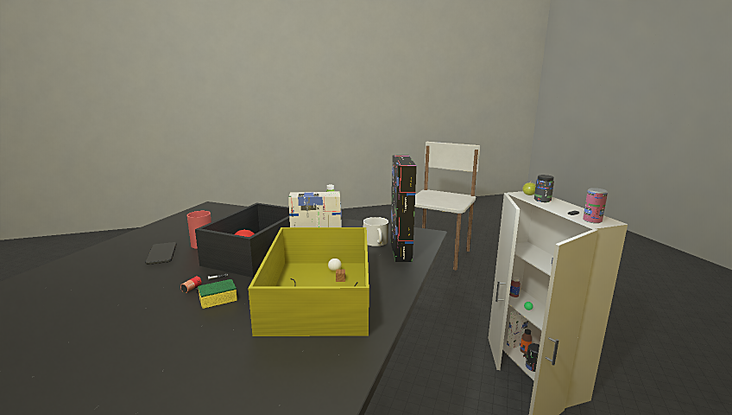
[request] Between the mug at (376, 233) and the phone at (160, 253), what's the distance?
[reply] 0.71 metres
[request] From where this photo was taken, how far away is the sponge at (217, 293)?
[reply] 1.03 metres
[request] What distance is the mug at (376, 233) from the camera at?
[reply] 1.40 metres
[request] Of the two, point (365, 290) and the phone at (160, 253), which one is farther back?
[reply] the phone at (160, 253)
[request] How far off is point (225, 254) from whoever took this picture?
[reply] 1.20 metres
